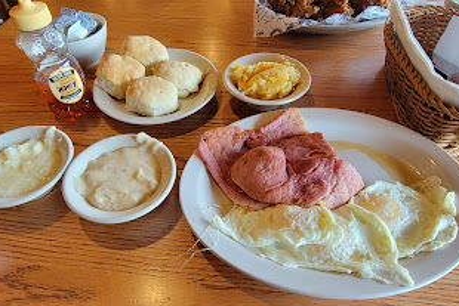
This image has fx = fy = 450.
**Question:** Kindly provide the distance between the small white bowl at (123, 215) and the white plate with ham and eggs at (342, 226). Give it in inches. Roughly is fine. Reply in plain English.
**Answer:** approx 8 in

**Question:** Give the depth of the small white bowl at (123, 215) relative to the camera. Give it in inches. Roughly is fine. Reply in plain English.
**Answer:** That's 17 in.

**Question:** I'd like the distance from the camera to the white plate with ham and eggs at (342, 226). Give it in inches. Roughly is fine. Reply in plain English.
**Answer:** That's 16 in.

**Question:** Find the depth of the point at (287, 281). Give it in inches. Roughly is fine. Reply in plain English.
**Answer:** The camera is 15 in from the point at (287, 281).

